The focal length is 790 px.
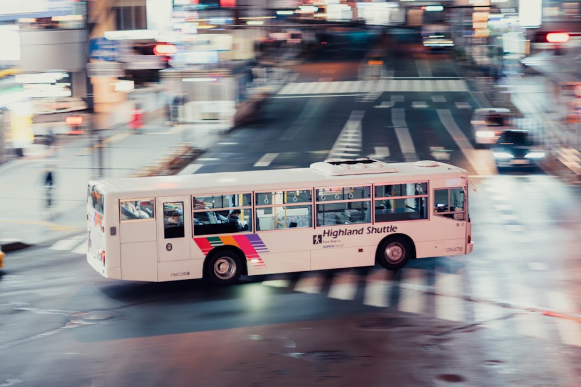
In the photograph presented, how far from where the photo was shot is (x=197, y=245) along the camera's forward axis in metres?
17.6

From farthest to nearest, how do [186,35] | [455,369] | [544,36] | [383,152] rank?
[186,35], [383,152], [544,36], [455,369]

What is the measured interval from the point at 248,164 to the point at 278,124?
42.6 feet

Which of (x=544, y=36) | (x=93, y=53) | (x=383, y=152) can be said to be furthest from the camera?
(x=383, y=152)

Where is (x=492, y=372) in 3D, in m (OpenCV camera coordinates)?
(3.20, 2.83, 12.53)

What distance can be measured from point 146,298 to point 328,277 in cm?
434

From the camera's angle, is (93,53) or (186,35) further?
(186,35)

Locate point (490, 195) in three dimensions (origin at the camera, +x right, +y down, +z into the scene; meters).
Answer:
(7.27, 0.08, 28.72)

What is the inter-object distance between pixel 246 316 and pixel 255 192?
10.8 feet

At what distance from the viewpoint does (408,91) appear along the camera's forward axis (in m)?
62.3

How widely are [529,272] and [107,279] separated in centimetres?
1005

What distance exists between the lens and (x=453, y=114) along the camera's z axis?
5025 cm

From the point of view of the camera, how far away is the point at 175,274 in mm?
17484

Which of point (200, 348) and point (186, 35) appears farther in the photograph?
point (186, 35)

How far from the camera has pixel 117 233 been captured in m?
16.9

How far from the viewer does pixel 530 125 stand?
4562 centimetres

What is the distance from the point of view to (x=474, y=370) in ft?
41.3

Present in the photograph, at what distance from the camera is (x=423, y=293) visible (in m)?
17.2

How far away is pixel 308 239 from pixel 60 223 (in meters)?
10.8

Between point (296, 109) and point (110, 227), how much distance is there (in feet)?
125

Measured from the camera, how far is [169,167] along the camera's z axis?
34875 mm

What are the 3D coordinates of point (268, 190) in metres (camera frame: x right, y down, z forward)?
(-0.51, -0.07, 17.86)

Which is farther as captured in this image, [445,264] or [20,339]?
[445,264]
